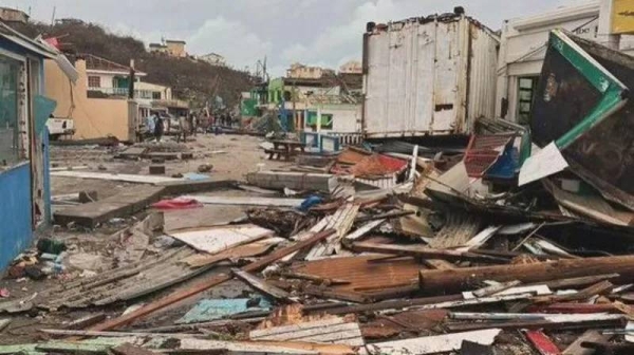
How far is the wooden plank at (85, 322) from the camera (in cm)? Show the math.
Edges: (67, 328), (106, 314)
Real span: about 34.4 cm
Span in the image = sqrt((106 - 67)^2 + (328 - 314)^2) = 41 px
Focal length: about 600 px
Depth = focal length * real span / span in the image = 600 * 34.4 / 41 = 503.4 cm
